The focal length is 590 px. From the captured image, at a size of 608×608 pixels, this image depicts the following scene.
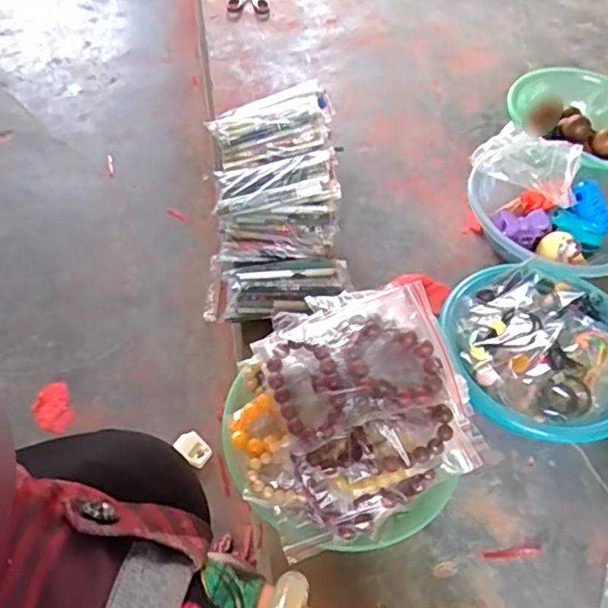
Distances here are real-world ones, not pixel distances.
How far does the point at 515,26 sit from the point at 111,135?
0.849 metres

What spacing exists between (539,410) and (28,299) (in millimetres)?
794

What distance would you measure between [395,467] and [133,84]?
112.4 centimetres

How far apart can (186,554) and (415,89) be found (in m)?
0.965

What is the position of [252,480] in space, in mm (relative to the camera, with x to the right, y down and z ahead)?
(-49, 167, 549)

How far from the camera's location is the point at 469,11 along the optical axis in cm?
123.5

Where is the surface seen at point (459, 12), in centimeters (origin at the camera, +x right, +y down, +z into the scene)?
(31.4, -59.2, 123.1)

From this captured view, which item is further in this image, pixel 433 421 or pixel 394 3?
pixel 394 3

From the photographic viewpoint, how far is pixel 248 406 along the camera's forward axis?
1.897 feet

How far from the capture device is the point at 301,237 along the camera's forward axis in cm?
77.3

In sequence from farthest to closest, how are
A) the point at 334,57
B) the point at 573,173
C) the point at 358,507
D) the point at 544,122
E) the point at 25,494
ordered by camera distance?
the point at 334,57
the point at 544,122
the point at 573,173
the point at 358,507
the point at 25,494

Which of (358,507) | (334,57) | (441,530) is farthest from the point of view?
(334,57)

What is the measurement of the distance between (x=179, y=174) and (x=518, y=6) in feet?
2.576

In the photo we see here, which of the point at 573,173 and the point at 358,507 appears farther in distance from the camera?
the point at 573,173

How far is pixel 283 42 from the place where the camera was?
3.687 ft

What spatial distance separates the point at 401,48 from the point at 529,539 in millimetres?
885

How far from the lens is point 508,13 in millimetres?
1243

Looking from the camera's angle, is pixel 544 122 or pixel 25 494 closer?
pixel 25 494

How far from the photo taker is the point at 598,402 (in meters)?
0.631

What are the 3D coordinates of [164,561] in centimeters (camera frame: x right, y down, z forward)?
(-6.0, 11.1, 24.9)

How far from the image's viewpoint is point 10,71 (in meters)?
1.335

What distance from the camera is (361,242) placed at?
0.827 m

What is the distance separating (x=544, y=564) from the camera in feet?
1.948
